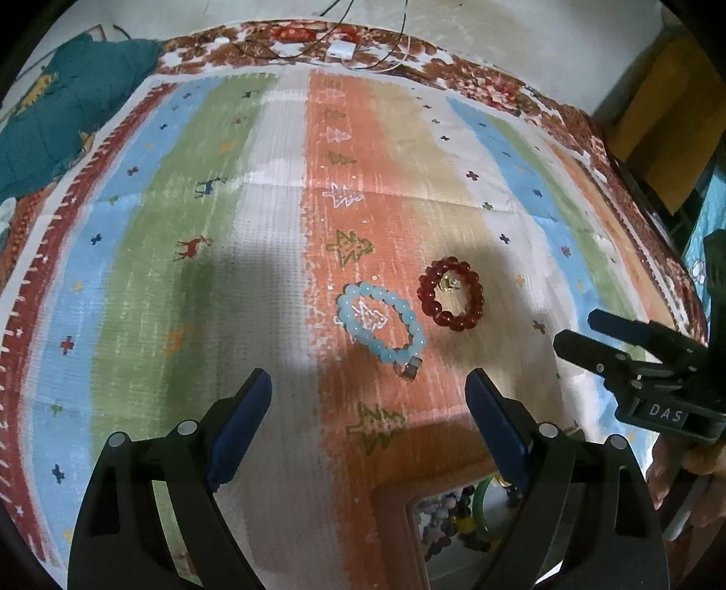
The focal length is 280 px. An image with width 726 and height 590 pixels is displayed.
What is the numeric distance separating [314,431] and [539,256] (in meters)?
0.327

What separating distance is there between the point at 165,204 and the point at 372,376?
259 millimetres

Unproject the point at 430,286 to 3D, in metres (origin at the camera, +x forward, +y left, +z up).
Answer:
(0.244, -0.056, 0.012)

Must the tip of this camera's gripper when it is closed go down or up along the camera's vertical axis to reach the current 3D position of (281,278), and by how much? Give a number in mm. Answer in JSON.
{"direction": "up", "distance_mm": 52}

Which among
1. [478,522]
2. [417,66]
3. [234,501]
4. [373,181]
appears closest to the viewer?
[234,501]

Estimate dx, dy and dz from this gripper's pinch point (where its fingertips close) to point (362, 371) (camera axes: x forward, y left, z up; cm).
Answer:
(6.3, 0.4, -1.6)

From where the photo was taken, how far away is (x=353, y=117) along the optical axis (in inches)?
14.30

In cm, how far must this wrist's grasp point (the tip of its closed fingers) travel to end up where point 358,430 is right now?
6.8

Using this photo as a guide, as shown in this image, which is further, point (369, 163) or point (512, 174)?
point (512, 174)

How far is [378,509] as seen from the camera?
5.83 inches

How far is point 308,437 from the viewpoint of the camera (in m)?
0.162

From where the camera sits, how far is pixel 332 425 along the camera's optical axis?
0.170m

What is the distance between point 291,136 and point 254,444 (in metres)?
0.342

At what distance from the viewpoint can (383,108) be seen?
402 millimetres

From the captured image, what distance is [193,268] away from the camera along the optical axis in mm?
195

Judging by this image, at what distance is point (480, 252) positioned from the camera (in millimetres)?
284

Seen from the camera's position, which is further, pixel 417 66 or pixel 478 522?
pixel 417 66

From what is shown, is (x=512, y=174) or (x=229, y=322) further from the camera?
(x=512, y=174)

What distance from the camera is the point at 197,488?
0.045m

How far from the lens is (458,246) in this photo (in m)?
0.279

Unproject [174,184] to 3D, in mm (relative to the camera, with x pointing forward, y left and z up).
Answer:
(229, 210, 125)

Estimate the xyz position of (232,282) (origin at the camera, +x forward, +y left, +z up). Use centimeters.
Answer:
(19.9, 10.6, 1.4)

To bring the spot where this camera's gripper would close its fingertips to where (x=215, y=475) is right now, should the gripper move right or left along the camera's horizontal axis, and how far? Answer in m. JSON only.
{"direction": "left", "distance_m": 0.042}

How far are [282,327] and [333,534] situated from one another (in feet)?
0.495

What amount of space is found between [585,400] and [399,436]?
21.8cm

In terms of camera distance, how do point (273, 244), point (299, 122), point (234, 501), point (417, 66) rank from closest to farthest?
point (234, 501)
point (273, 244)
point (299, 122)
point (417, 66)

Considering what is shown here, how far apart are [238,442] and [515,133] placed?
771 millimetres
